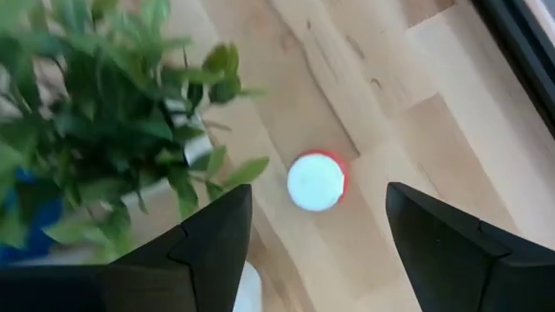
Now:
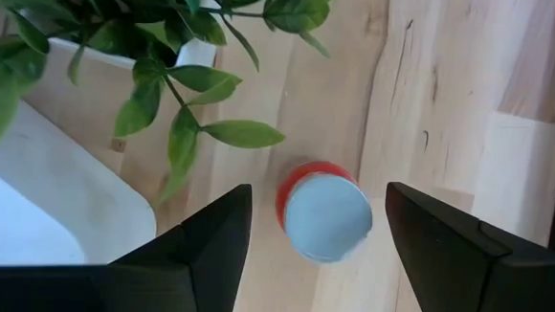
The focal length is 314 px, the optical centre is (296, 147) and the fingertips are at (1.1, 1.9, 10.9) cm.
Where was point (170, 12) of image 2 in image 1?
[163, 141]
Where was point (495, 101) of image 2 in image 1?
[402, 23]
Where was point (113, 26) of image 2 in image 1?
[145, 168]
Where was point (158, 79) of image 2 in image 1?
[185, 179]
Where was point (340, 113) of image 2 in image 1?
[309, 111]
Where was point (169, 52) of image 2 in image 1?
[180, 161]
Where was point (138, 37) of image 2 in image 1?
[161, 167]
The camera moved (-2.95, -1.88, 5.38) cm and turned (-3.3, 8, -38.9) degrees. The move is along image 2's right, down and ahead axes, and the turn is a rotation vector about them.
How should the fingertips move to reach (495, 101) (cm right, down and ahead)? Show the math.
In image 1: (402, 23)
Lens distortion: small
Without the rotation = (402, 23) rotated by (3.3, -8, 38.9) degrees = (417, 88)
Disparity in x = 417 - 495 = -78 px
Pixels from centre = 417 - 296 = 121 px
Depth = (focal length · move right - pixels from centre · move ahead) / disparity = (314 · (-2.95) - 121 · 5.38) / (-78) = (-926.3 - 650.98) / (-78) = -1577.28 / (-78) = 20.2 cm
Right of the camera = (x - centre x) · depth / focal length = (495 - 296) · 20.2 / 314 = 12.8 cm
Down from the camera = (y - centre y) · depth / focal length = (101 - 147) · 20.2 / 314 = -3.0 cm
Offset = (right, down, depth) - fingertips = (12.8, -3.0, 20.2) - (1.1, 1.9, 10.9) = (11.7, -4.9, 9.3) cm
Between the fingers? no
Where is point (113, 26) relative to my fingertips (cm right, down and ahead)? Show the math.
In image 1: (145, 168)
Lens distortion: small
Without the rotation = (145, 168) rotated by (3.3, -8, 38.9) degrees = (118, 29)
Disparity in x = 118 - 113 = 5 px, too small to triangulate
Depth ≈ 11.3 cm
Right of the camera = (x - centre x) · depth / focal length = (113 - 296) · 11.3 / 314 = -6.6 cm
Down from the camera = (y - centre y) · depth / focal length = (26 - 147) · 11.3 / 314 = -4.4 cm
Offset = (right, down, depth) - fingertips = (-6.6, -4.4, 11.3) - (1.1, 1.9, 10.9) = (-7.7, -6.3, 0.4) cm
Between the fingers? no
